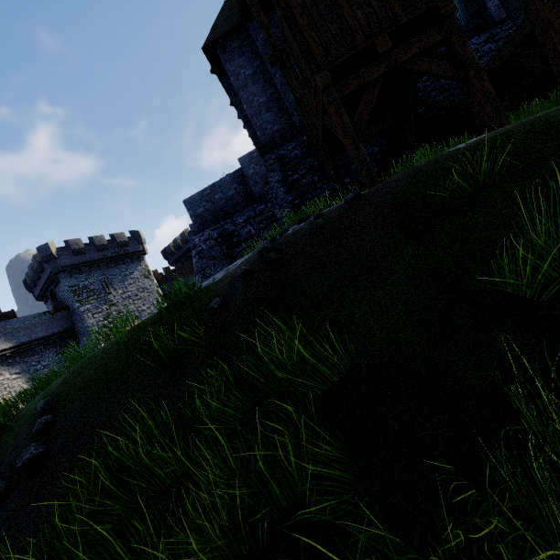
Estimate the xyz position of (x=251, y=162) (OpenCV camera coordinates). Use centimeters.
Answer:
(-129, -536, 1338)

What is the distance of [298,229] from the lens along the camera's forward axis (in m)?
4.73

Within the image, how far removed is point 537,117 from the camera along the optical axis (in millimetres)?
3617

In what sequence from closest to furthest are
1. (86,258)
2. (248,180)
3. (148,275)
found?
(248,180), (86,258), (148,275)

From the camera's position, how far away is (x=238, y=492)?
1.81m

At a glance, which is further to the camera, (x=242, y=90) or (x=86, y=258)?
(x=86, y=258)

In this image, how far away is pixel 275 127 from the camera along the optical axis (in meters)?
14.2

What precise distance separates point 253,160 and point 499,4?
11.9 meters

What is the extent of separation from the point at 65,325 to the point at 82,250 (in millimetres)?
8468

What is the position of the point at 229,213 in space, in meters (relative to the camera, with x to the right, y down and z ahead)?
(-2.39, -3.19, 13.91)

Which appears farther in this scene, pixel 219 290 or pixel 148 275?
pixel 148 275

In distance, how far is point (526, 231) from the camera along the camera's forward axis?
2322mm

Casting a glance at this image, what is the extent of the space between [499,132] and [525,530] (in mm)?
4253

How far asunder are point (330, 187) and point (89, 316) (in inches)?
1224

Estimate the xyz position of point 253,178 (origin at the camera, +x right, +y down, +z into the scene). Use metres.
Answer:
(-1.21, -4.66, 13.40)

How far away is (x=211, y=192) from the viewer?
14.0m

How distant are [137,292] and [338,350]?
127 feet

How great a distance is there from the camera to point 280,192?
13.0m

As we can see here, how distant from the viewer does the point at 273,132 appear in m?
14.2

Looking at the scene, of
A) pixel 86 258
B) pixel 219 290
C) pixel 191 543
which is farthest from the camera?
pixel 86 258

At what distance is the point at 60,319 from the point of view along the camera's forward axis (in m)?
31.4

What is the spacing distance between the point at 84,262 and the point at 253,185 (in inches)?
1141

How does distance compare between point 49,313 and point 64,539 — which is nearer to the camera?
point 64,539
